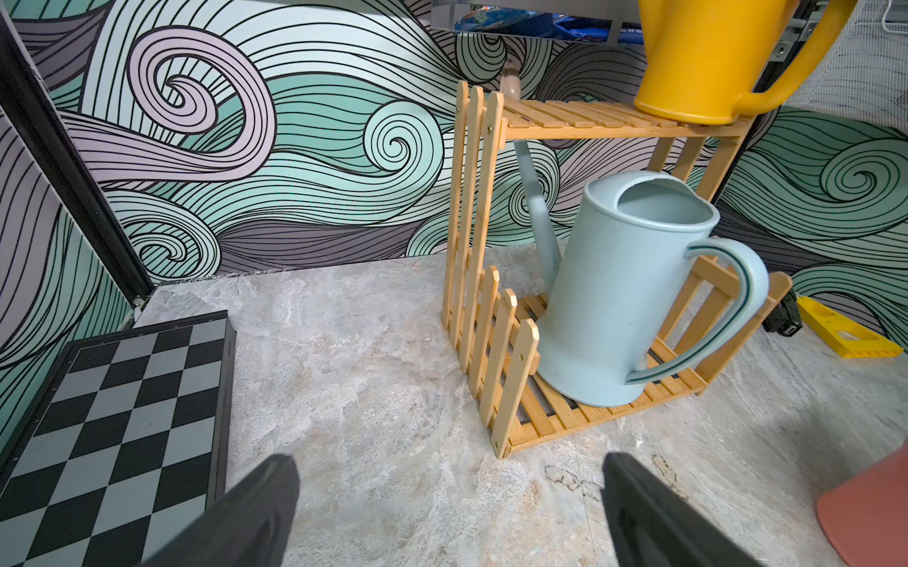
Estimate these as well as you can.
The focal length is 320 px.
Prompt: Picture-wise, does getting the honey-coloured shelf rack seen at column 580, row 120 to the large pale blue can seen at column 619, row 294 require moving it down or up?
Response: down

Prompt: Would the gripper's fingertips stop short of the honey-coloured shelf rack seen at column 580, row 120 on a forward move of 0.6 metres? Reply YES or NO.
Response: NO

Prompt: Which way, right or left, should the large pale blue can seen at column 619, row 294 be shifted to be centred horizontally in the image?
Response: left

Prompt: Determine whether the honey-coloured shelf rack seen at column 580, row 120 lies to the left or right of the gripper fingers in image coordinates.
Response: right

